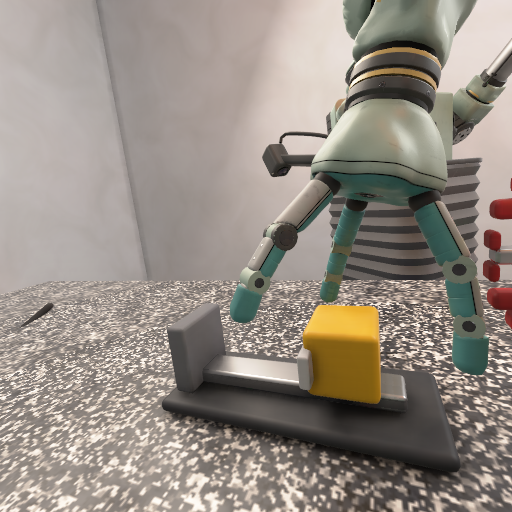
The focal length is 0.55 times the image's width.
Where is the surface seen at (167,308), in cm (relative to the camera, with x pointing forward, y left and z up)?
(62.7, 18.9, -11.2)

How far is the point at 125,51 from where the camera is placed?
2.313 m

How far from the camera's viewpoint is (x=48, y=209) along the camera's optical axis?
1.931m

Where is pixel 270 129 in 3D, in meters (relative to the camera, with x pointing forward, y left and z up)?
(2.013, -0.100, 0.870)

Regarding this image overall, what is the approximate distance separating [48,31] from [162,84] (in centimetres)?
75.9

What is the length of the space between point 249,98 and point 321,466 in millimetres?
2194

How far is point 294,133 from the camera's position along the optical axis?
0.845 ft

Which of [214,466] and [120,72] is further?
[120,72]

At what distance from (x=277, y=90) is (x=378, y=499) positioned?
2.156 metres

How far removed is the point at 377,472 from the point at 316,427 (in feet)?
0.165

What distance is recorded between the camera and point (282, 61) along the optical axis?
1.894 metres

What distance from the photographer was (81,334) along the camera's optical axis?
53.7 cm

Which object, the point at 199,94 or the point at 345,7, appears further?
the point at 199,94

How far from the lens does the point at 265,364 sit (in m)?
0.312

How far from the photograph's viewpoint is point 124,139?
2494 millimetres

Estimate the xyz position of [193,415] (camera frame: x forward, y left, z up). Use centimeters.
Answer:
(28.3, 6.0, -15.4)

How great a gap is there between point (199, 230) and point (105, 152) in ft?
3.191

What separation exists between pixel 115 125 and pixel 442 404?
112.15 inches

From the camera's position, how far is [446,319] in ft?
1.415

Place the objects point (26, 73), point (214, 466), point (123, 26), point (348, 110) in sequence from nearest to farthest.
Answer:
point (348, 110) < point (214, 466) < point (26, 73) < point (123, 26)

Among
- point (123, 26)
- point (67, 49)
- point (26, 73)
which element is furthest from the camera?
point (123, 26)

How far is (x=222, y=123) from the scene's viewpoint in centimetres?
213.5

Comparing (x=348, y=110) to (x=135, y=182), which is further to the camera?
(x=135, y=182)
